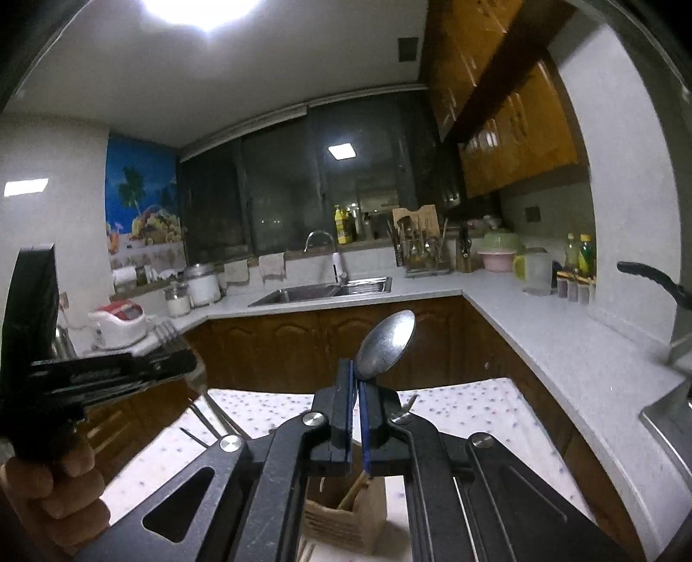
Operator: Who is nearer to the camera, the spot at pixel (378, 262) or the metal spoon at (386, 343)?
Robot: The metal spoon at (386, 343)
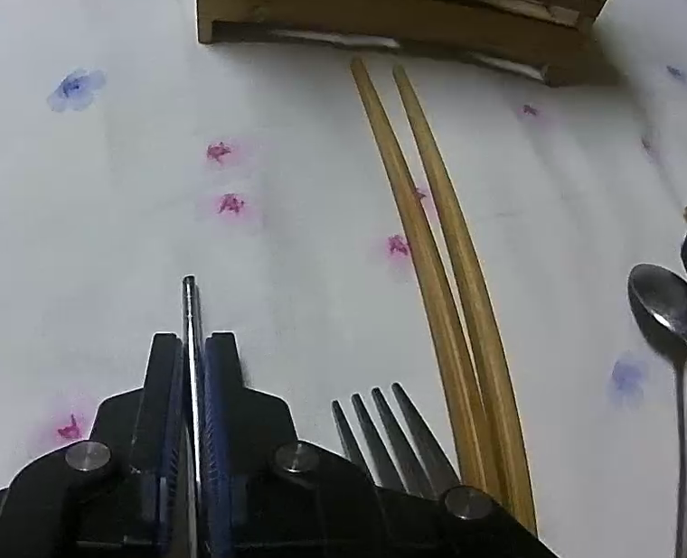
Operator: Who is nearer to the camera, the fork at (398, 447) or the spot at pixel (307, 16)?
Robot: The fork at (398, 447)
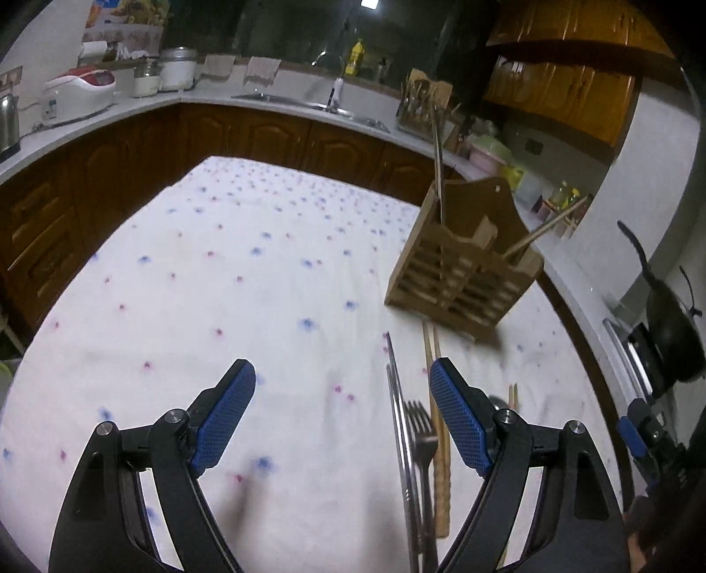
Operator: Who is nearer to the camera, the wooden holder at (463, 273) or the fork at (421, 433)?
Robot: The fork
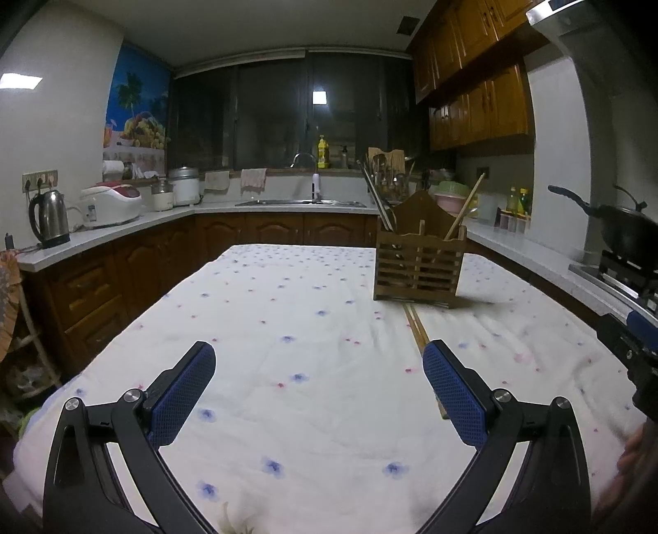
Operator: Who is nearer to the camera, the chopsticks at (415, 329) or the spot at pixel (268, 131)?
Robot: The chopsticks at (415, 329)
